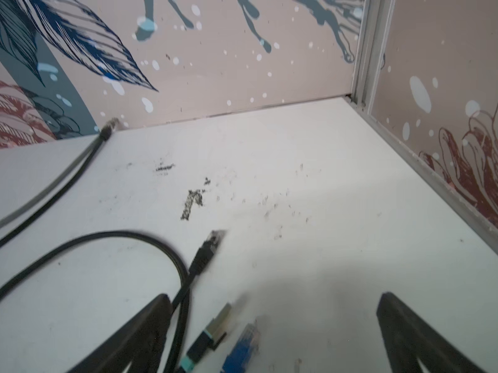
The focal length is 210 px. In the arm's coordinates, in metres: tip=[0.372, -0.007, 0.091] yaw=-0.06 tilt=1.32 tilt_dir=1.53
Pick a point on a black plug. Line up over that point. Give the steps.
Black plug: at (209, 249)
Spot straight below the gripper: (278, 352)
Offset right in the picture ≈ -0.067 m
Offset up in the picture ≈ 0.078 m
Picture right, in the arm's axes = (cos(yaw), sin(yaw)) = (cos(-0.06), sin(-0.06)) = (0.998, -0.060)
Picture up, in the arm's axes = (-sin(yaw), cos(yaw)) = (0.060, 0.998)
Move = offset right × picture right + offset up × picture up = -0.067 × (0.998, -0.060) + 0.078 × (0.060, 0.998) = (-0.062, 0.082) m
New position = tip + move = (0.372, -0.007) + (-0.062, 0.082) = (0.310, 0.075) m
Length of the move = √((-0.062)² + 0.082²) = 0.103 m
Lined up before moving (within 0.02 m)? 0.103 ≥ 0.02, so no
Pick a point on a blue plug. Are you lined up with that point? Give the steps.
Blue plug: at (246, 342)
Spot straight below the gripper: (278, 352)
Offset right in the picture ≈ -0.023 m
Offset up in the picture ≈ 0.006 m
Picture right, in the arm's axes = (cos(yaw), sin(yaw)) = (cos(-0.06), sin(-0.06)) = (0.998, -0.060)
Picture up, in the arm's axes = (-sin(yaw), cos(yaw)) = (0.060, 0.998)
Move = offset right × picture right + offset up × picture up = -0.023 × (0.998, -0.060) + 0.006 × (0.060, 0.998) = (-0.023, 0.007) m
New position = tip + move = (0.372, -0.007) + (-0.023, 0.007) = (0.349, 0.000) m
Length of the move = √((-0.023)² + 0.007²) = 0.024 m
Lined up (within 0.02 m)? 0.024 ≥ 0.02, so no
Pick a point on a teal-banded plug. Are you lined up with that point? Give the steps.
Teal-banded plug: at (215, 329)
Spot straight below the gripper: (278, 352)
Offset right in the picture ≈ -0.047 m
Offset up in the picture ≈ 0.013 m
Picture right, in the arm's axes = (cos(yaw), sin(yaw)) = (cos(-0.06), sin(-0.06)) = (0.998, -0.060)
Picture up, in the arm's axes = (-sin(yaw), cos(yaw)) = (0.060, 0.998)
Move = offset right × picture right + offset up × picture up = -0.047 × (0.998, -0.060) + 0.013 × (0.060, 0.998) = (-0.046, 0.016) m
New position = tip + move = (0.372, -0.007) + (-0.046, 0.016) = (0.326, 0.009) m
Length of the move = √((-0.046)² + 0.016²) = 0.049 m
Lined up (within 0.02 m)? 0.049 ≥ 0.02, so no
